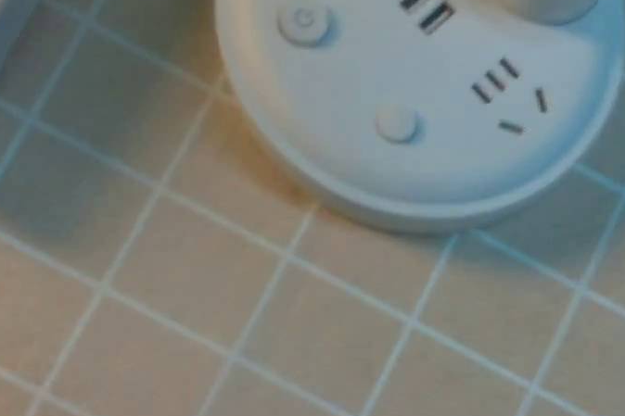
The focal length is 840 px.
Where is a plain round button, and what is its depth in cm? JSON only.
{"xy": [304, 14], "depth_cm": 26.3}
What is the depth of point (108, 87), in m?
0.28
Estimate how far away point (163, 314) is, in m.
0.28
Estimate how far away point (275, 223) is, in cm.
28.6
